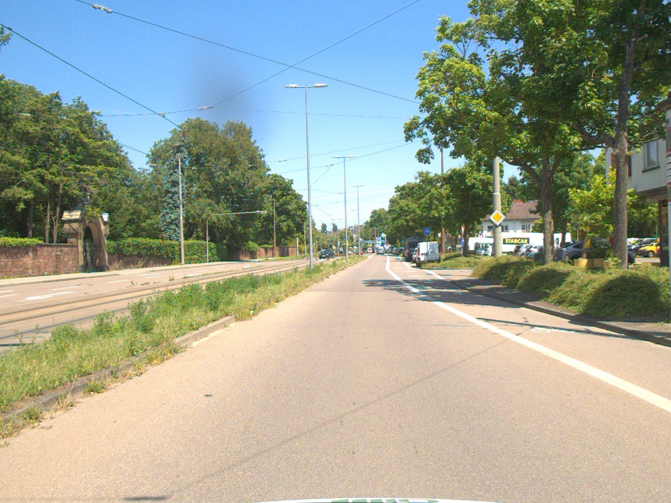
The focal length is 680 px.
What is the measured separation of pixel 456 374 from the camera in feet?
27.3

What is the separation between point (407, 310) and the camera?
16472 millimetres

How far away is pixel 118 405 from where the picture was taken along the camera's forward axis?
22.0 ft

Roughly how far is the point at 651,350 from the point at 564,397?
390 centimetres

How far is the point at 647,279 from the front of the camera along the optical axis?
14297mm

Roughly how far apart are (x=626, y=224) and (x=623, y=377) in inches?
366

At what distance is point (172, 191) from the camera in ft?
247

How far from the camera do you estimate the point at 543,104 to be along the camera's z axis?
17.6 meters

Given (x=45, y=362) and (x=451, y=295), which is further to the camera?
(x=451, y=295)

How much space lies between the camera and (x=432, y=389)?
747cm

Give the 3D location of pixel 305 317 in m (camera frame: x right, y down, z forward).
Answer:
(-0.66, 1.37, 14.76)

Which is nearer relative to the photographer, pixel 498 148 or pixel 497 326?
pixel 497 326

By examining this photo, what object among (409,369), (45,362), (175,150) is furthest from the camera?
(175,150)

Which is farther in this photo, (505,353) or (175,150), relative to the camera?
(175,150)

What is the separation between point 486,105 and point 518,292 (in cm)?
855

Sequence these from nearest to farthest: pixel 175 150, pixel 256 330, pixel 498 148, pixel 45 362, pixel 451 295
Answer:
pixel 45 362 < pixel 256 330 < pixel 451 295 < pixel 498 148 < pixel 175 150

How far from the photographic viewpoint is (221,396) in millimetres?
7114

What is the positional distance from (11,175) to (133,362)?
146ft

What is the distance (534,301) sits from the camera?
17.6m

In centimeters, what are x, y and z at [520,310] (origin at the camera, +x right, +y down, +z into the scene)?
(442, 135, 1614)

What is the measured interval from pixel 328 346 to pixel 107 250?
45.0 meters

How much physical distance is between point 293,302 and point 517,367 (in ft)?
34.6

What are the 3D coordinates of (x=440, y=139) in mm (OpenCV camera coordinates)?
(4239, -4304, 27169)
